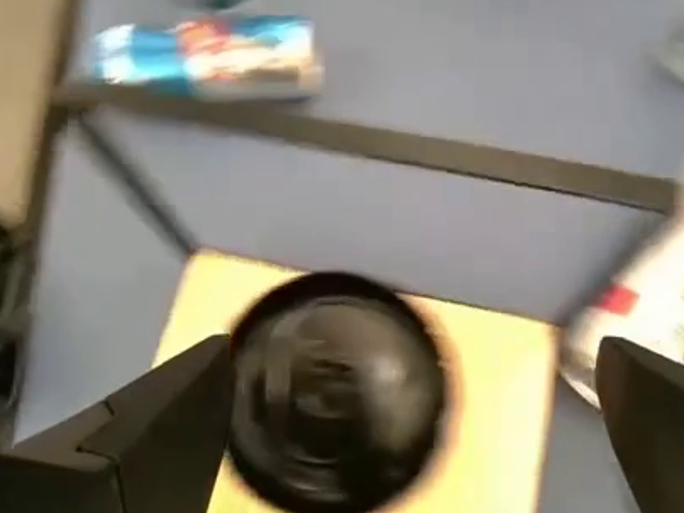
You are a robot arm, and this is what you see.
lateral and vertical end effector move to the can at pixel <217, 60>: 0.109 m to the left, then 0.056 m up
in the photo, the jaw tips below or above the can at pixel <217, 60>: below
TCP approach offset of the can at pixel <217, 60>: 0.272 m
